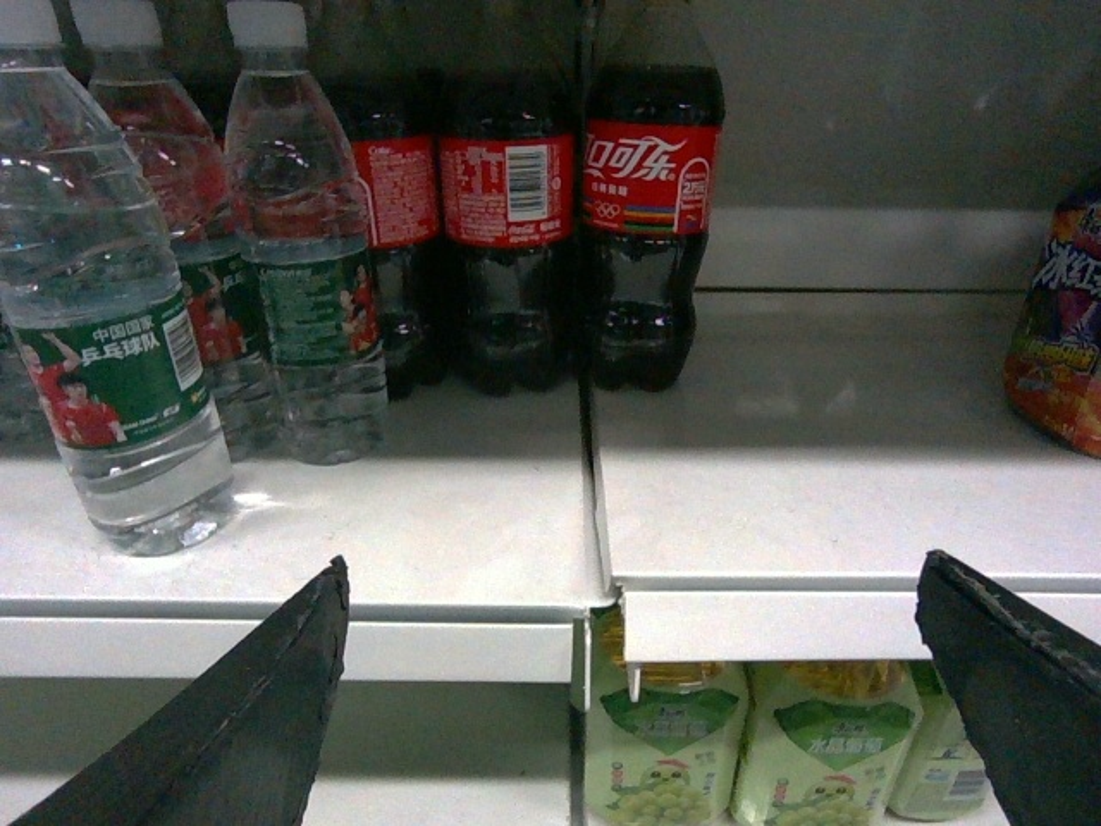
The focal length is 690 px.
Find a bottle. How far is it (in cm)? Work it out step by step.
Pixel: (300, 198)
Edge pixels: (241, 239), (365, 219)
Apparent size = sqrt((365 - 241)**2 + (239 - 219)**2) = 126 px
True size ~ 5.9 cm
Distance = focal length * true size / apparent size = 690 * 5.9 / 126 = 32.3 cm
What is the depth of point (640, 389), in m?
0.45
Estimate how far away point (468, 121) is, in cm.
36.6
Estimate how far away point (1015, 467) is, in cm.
37.4
